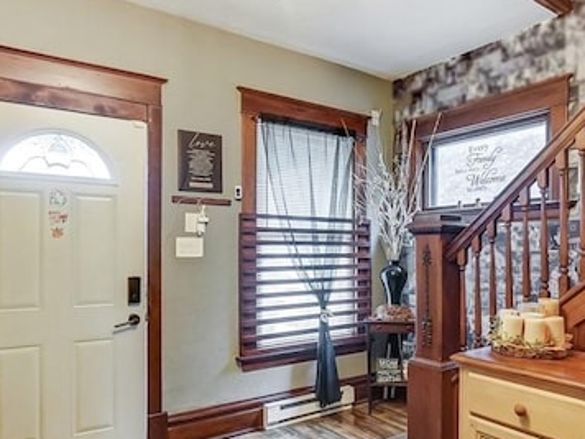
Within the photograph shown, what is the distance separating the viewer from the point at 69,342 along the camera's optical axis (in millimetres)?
3109

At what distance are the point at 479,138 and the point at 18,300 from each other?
339cm

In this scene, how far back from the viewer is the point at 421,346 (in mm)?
2434

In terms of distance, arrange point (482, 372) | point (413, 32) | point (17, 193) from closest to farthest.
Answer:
point (482, 372), point (17, 193), point (413, 32)

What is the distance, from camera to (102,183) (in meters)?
3.24

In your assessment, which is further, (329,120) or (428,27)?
(329,120)

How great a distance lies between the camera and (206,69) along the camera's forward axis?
12.0 feet

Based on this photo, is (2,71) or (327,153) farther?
(327,153)

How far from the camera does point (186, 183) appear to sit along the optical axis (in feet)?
11.6

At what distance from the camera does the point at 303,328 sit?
13.1 ft

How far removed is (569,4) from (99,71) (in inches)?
121

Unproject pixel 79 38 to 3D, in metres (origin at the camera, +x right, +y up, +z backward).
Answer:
(-1.26, 1.09, -3.26)

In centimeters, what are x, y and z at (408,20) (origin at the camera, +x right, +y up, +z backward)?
(84, 141, -348)

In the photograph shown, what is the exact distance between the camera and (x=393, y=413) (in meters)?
3.86

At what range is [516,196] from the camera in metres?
2.15

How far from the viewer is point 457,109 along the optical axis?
3.97 meters

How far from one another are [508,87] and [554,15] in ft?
1.84

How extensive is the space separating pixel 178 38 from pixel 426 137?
2.14m

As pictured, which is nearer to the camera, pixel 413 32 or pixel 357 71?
pixel 413 32

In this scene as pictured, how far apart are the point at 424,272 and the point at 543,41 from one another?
2.09 metres

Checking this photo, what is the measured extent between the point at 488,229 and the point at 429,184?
2.02m

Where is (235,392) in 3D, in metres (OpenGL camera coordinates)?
(-0.40, -1.28, -3.64)

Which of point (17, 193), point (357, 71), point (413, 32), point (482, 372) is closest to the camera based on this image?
point (482, 372)
